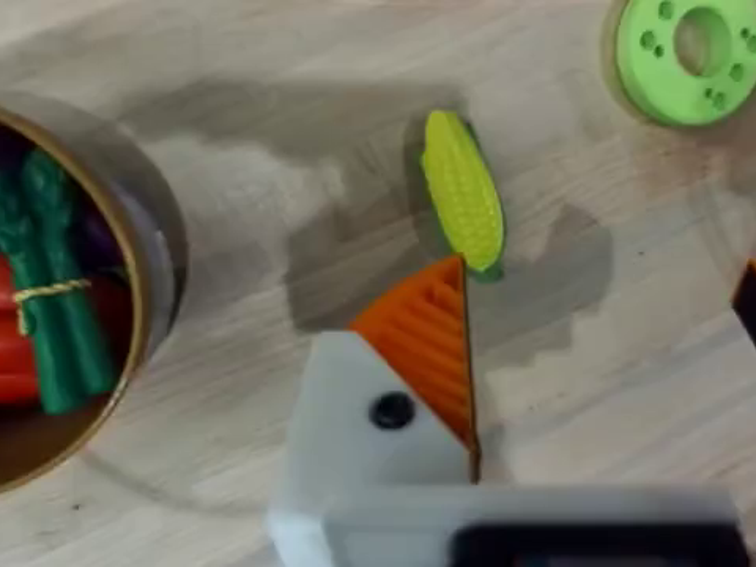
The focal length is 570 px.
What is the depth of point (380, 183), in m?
0.322
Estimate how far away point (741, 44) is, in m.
0.339
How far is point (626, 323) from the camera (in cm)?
36.2
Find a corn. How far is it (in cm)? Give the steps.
Position in the image: (462, 192)
Endpoints: (436, 111), (492, 281)
Span in pixels = √((492 − 436)² + (281 − 111)²) = 179 px
Physical span ≈ 9.7 cm
Depth = focal length × physical span / span in pixels = 570 × 9.7 / 179 = 30.9 cm
